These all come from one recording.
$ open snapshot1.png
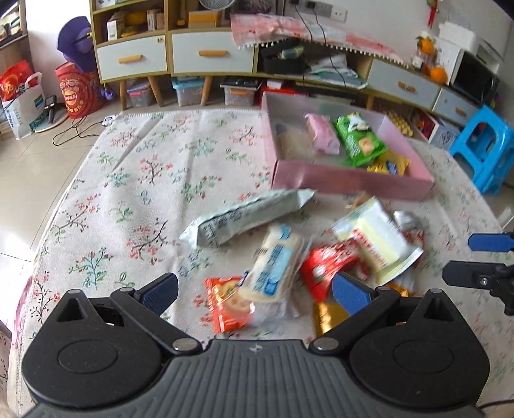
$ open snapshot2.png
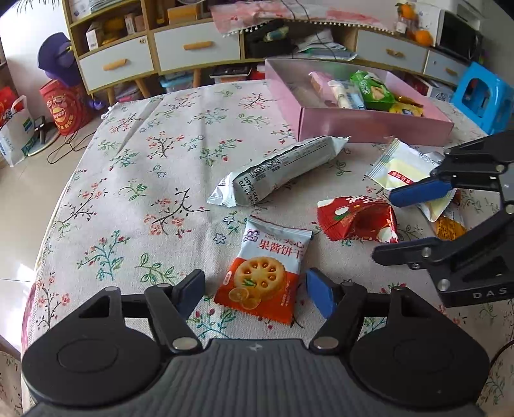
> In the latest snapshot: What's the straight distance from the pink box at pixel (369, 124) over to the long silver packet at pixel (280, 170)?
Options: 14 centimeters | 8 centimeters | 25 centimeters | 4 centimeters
14 centimeters
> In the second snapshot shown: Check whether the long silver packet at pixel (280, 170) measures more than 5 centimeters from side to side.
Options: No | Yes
No
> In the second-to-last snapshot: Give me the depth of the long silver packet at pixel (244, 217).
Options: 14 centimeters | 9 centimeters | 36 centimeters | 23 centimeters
23 centimeters
